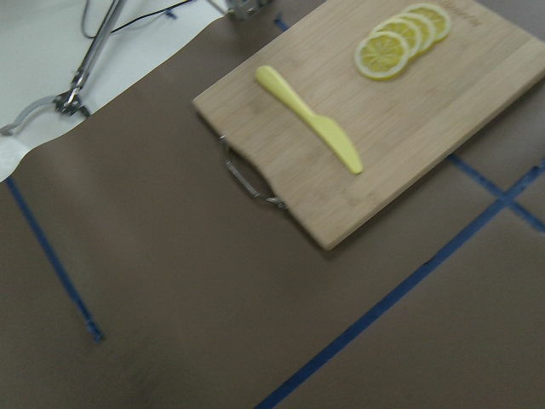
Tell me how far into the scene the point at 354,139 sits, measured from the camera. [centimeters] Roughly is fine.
40 centimeters
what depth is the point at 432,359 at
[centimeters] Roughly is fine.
34 centimeters
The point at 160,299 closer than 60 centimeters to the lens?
Yes
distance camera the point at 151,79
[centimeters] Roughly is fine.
50 centimeters
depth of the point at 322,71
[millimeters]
439 millimeters
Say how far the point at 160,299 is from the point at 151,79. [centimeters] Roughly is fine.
28 centimeters
